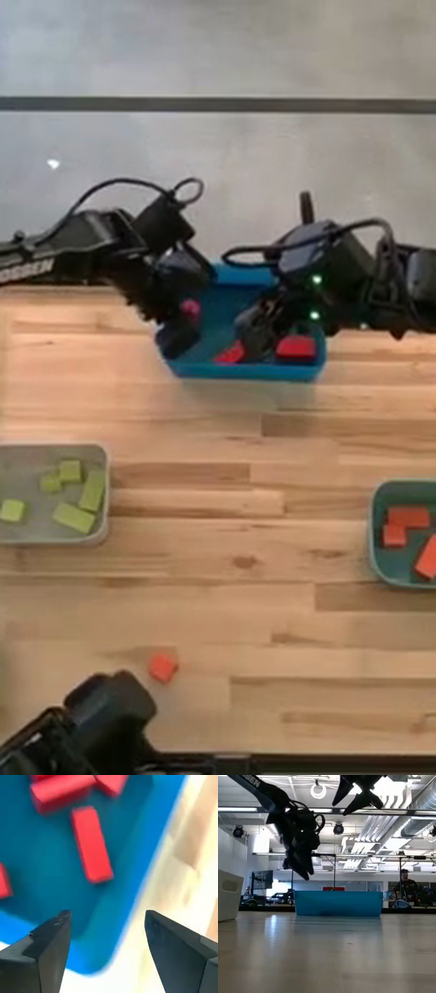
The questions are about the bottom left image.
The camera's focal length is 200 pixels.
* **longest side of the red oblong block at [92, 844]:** 0.079 m
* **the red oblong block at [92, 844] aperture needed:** 0.027 m
